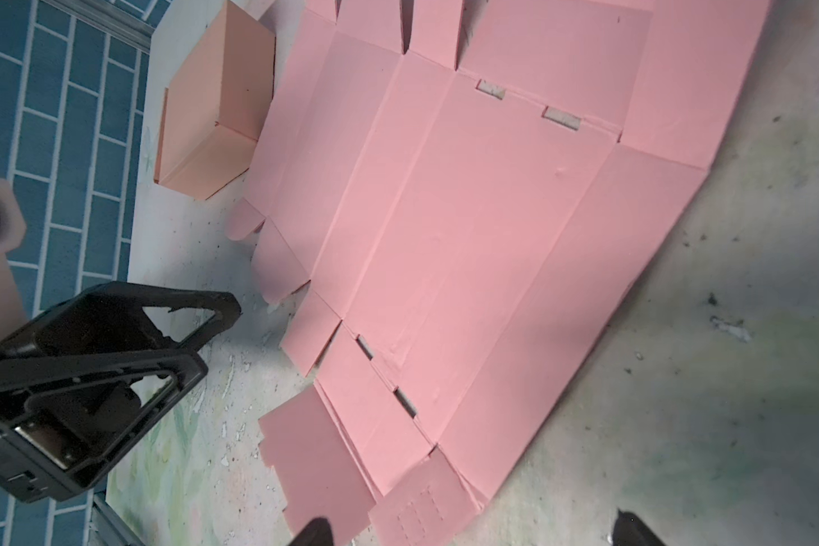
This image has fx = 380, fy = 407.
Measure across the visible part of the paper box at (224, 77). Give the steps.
True size ≈ 16.8 cm
Edge pixels: (184, 194), (247, 14)
Size in the image = √((247 − 184)² + (194 − 14)²) = 191 px
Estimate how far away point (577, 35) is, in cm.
16.0
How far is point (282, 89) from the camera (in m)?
0.325
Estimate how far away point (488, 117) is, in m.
0.185
